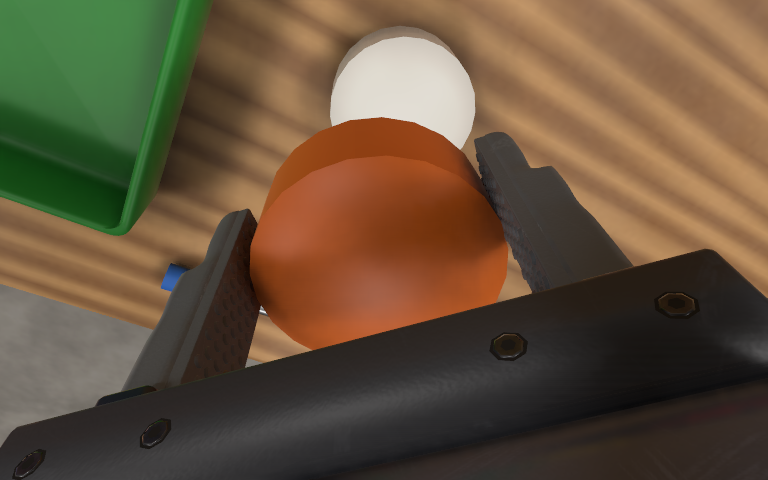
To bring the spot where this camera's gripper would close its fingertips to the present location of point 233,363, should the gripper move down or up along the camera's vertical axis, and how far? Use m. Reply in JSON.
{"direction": "down", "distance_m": 0.043}

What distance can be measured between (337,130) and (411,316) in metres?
0.06

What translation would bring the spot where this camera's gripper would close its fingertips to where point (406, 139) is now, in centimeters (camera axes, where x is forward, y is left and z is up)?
(-2.7, -1.1, 1.4)

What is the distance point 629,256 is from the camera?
335 millimetres

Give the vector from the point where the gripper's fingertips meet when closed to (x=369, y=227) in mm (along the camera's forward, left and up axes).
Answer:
(-36, -2, -10)

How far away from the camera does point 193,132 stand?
27.2 cm

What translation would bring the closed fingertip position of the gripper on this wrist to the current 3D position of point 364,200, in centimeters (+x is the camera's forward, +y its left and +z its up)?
(-3.9, -0.1, -0.3)

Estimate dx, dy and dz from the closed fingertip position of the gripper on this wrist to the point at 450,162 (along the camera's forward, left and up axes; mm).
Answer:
(-29, -23, 8)

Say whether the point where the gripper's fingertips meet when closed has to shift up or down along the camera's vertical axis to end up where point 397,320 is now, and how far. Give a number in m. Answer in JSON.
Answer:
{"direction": "down", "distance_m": 0.036}

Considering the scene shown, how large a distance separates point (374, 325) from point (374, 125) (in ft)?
0.19

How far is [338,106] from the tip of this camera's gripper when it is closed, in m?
0.10

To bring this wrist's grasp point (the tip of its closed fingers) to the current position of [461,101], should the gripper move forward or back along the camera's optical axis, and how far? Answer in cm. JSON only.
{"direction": "forward", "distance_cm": 7.9}

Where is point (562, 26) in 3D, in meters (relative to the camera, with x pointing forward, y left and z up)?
(0.249, -0.093, 0.111)

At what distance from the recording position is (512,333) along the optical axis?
0.204ft

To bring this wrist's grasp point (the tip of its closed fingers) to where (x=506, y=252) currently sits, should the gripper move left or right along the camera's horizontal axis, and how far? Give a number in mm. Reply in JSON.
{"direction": "right", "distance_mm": 40}

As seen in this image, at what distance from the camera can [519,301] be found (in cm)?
6.7

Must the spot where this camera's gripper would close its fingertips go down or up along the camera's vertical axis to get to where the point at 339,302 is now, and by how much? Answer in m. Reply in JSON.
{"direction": "down", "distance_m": 0.030}

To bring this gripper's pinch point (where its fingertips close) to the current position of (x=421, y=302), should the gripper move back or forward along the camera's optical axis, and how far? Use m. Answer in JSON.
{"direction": "back", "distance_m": 0.022}

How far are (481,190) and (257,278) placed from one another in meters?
0.07

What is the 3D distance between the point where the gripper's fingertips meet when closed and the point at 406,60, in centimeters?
9.8
